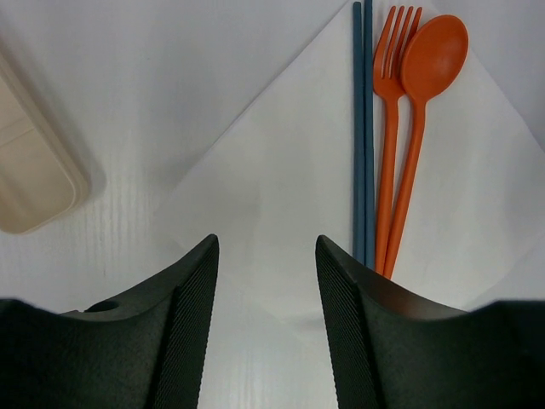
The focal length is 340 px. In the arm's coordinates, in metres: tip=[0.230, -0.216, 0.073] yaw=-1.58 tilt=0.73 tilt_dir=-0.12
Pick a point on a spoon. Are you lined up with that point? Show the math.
Spoon: pixel (434, 59)
Going straight down, the gripper lands at: (256, 220)
Error right in the picture ~ 0.100 m
Error up in the picture ~ 0.096 m
Picture right, in the arm's axes = (cos(yaw), sin(yaw)) = (cos(-1.58), sin(-1.58)) = (-0.009, -1.000)
Picture up, in the arm's axes = (-sin(yaw), cos(yaw)) = (1.000, -0.009)
Move = error right * picture right + error up * picture up = 0.100 * (-0.009, -1.000) + 0.096 * (1.000, -0.009) = (0.095, -0.101) m
Target = tip + move = (0.230, -0.216) + (0.095, -0.101) = (0.325, -0.317) m
Distance to move = sqrt(0.095**2 + (-0.101)**2) = 0.139 m
Lined up (within 0.02 m)? 0.139 >= 0.02, so no
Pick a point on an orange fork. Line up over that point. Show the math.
Orange fork: pixel (387, 81)
Going straight down, the gripper lands at: (256, 220)
Error right in the picture ~ 0.076 m
Error up in the picture ~ 0.085 m
Picture right, in the arm's axes = (cos(yaw), sin(yaw)) = (cos(-1.58), sin(-1.58)) = (-0.009, -1.000)
Picture up, in the arm's axes = (-sin(yaw), cos(yaw)) = (1.000, -0.009)
Move = error right * picture right + error up * picture up = 0.076 * (-0.009, -1.000) + 0.085 * (1.000, -0.009) = (0.084, -0.077) m
Target = tip + move = (0.230, -0.216) + (0.084, -0.077) = (0.314, -0.293) m
Distance to move = sqrt(0.084**2 + (-0.077)**2) = 0.114 m
Lined up already (within 0.02 m)? 0.114 >= 0.02, so no
